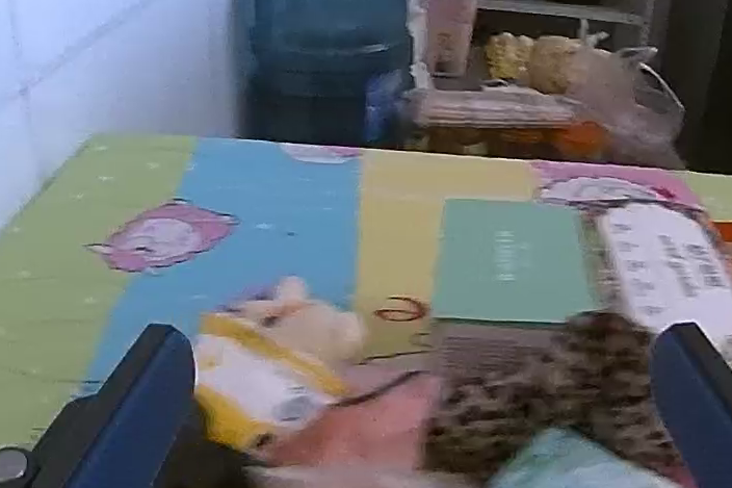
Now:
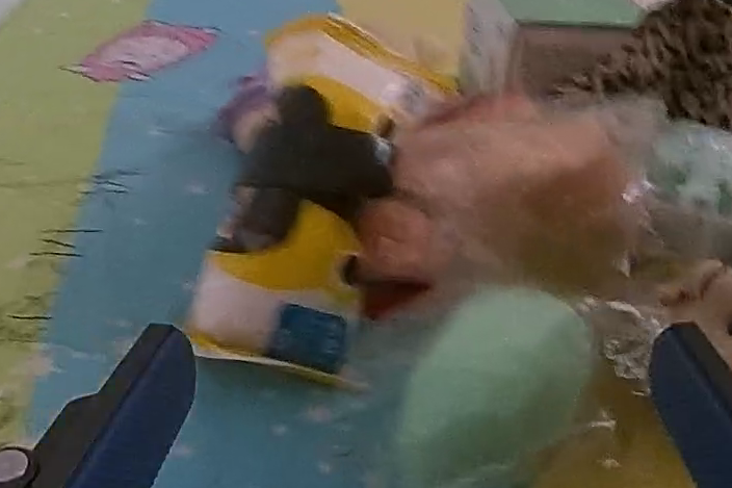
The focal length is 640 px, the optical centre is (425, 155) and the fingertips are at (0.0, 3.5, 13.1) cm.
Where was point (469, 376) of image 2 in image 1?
out of view
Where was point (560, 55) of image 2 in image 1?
[483, 347]
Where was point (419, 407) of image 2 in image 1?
out of view
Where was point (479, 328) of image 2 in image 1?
out of view
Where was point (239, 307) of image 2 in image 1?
out of view
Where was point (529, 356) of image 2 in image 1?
out of view
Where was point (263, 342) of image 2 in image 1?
out of view
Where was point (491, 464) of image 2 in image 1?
out of view
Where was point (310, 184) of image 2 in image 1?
[187, 484]
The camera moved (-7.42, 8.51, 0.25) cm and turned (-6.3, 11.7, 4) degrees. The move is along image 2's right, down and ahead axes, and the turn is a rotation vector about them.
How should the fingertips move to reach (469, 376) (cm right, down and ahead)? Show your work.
Same point in image 1: out of view, so can't triangulate
Depth by eye ≈ 13.5 cm
Right of the camera ≈ 1.0 cm
Down from the camera ≈ 4.9 cm
Offset = (right, down, depth) - fingertips = (1.0, 4.9, 13.5) - (0.0, 3.5, 13.1) = (1.0, 1.4, 0.4) cm
Between the fingers? maybe
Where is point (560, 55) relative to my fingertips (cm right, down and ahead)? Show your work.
Same point in image 1: (483, 347)
Lens distortion: small
Corrected for the turn = (483, 347) rotated by (6.3, -11.7, -4) degrees = (363, 273)
Parallax in y = 273 - 55 = 218 px
Pixels from centre = 273 - 155 = 118 px
Depth = (focal length × move down - pixels from centre × move ahead) / parallax = (640 × 8.51 - 118 × 0.25) / 218 = (5446.4 - 29.5) / 218 = 5416.9 / 218 = 24.8 cm
Right of the camera ≈ 5.4 cm
Down from the camera ≈ -4.0 cm
Offset = (right, down, depth) - fingertips = (5.4, -4.0, 24.8) - (0.0, 3.5, 13.1) = (5.4, -7.5, 11.7) cm
Between the fingers? no
